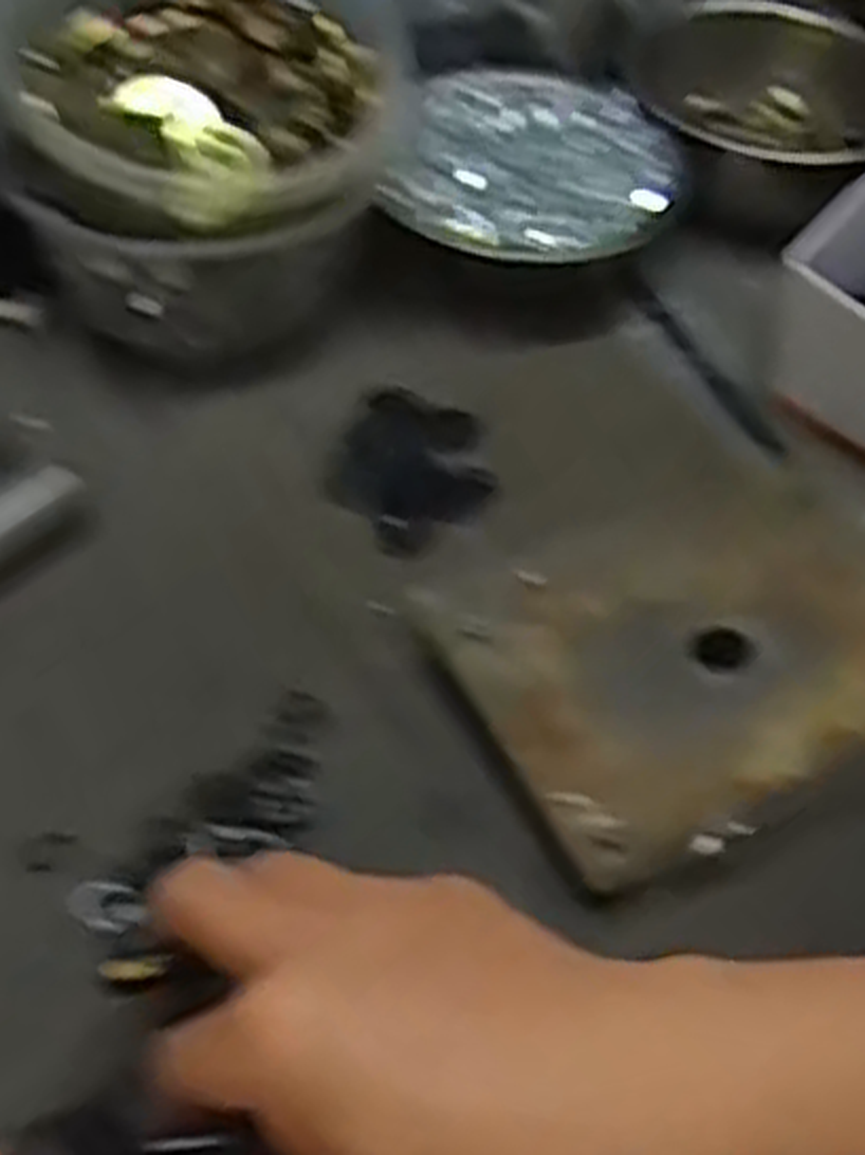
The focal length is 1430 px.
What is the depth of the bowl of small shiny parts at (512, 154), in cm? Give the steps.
Edges: (415, 126), (682, 195)
True size ≈ 11.2 cm
Size in pixels = √((682 - 415)² + (195 - 126)²) = 276 px
Depth = focal length × true size / size in pixels = 1430 × 11.2 / 276 = 58.0 cm
